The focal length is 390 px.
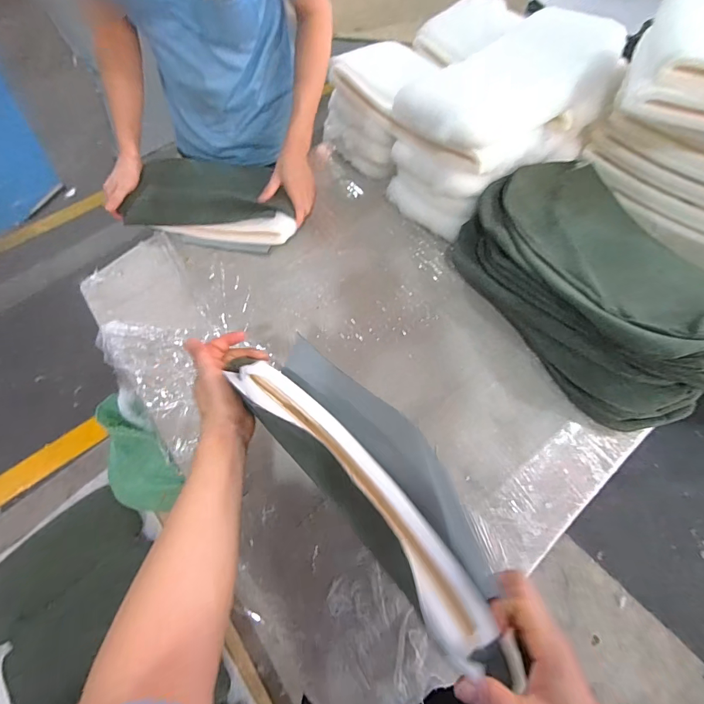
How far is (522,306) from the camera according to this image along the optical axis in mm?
706

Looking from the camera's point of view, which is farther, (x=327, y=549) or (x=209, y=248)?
(x=209, y=248)

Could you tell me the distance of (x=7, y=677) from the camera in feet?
3.538

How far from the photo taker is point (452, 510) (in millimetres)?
411

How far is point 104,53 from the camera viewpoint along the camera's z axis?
77.1cm

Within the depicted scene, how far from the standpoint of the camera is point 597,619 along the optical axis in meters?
1.189

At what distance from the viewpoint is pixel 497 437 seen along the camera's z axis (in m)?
0.682

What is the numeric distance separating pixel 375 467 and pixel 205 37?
81.6 centimetres

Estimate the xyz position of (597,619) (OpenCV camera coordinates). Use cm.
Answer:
(71.1, 77.5, 119.0)

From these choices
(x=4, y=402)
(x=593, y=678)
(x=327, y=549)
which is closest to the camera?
(x=327, y=549)

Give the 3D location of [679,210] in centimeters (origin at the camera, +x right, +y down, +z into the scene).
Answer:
(69.1, -30.3, 83.2)

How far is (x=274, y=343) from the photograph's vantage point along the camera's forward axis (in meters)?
0.775

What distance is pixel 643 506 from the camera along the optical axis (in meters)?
1.348

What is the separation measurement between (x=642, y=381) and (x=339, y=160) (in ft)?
2.743

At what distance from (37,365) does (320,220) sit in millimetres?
1498

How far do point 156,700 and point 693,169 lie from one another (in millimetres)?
1123

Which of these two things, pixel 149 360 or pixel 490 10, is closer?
pixel 149 360

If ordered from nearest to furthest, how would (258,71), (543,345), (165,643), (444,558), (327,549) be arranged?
(165,643) < (444,558) < (327,549) < (543,345) < (258,71)

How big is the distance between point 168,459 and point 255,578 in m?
0.255

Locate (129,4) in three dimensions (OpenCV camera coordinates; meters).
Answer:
(-0.412, -0.645, 0.685)

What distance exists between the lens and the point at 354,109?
0.854 m

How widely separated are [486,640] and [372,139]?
90.4 cm

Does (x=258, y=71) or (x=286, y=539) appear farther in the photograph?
(x=258, y=71)
